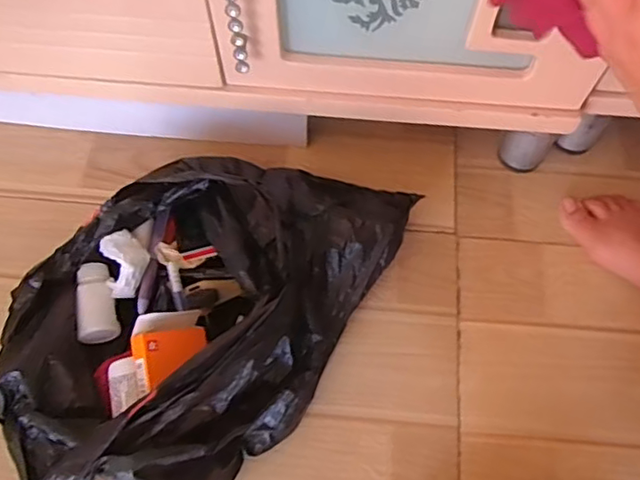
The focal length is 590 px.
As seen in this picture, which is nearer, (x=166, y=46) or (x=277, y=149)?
(x=166, y=46)

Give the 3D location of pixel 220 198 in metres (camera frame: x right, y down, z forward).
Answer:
(-0.087, -0.036, 0.522)

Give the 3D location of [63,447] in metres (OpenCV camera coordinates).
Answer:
(-0.200, 0.162, 0.464)

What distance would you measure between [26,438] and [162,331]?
0.133m

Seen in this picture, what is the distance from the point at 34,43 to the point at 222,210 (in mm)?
216

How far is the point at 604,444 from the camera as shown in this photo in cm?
53.0

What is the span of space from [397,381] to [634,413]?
216 millimetres

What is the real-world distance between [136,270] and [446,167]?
33.4 centimetres

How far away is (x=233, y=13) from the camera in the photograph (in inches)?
17.46

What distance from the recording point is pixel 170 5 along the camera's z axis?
0.468 metres

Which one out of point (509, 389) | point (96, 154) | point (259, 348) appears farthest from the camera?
point (96, 154)

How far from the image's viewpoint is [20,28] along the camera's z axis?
49.9 centimetres

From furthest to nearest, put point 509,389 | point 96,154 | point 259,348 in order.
point 96,154 > point 509,389 > point 259,348

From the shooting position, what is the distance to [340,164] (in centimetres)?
64.2

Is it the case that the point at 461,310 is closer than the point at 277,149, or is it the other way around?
the point at 461,310

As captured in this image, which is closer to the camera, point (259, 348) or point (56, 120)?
point (259, 348)

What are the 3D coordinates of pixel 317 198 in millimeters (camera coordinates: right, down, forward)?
(-2, -38, 546)

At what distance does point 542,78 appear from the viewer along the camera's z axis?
1.766 feet

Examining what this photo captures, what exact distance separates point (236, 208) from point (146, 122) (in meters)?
0.201

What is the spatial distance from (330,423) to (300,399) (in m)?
0.057

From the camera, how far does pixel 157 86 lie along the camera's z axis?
55.3 centimetres

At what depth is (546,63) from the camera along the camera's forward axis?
20.87 inches

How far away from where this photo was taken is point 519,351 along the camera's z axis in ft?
1.846
